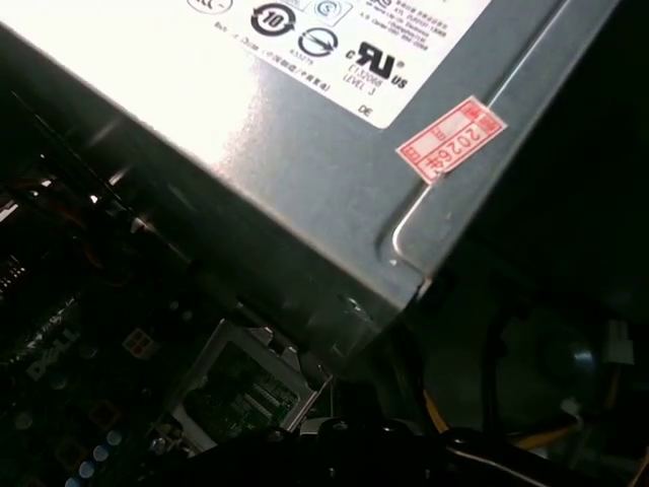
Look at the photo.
Question: What distance separates the white label at column 305, row 61 from the camera?
Answer: ~5.9 cm

Question: What's the spatial distance between point column 73, row 379 and the white label at column 305, row 61?
Answer: ~18.1 cm

Question: Which one is farther, camera-wise: point column 115, row 48 or point column 73, row 379?
Answer: Point column 73, row 379

Question: I need to know which is nearer the camera, point column 44, row 195 or point column 599, row 108.
Answer: Point column 599, row 108

Question: Could you estimate how far point column 114, row 466 is from the camera?
Answer: ~16.1 cm

Question: Can you tell how far point column 129, row 134 is from the camera?
Answer: ~6.5 cm

Question: Give me the range from the camera to point column 314, row 36.
Answer: ~6.0 cm

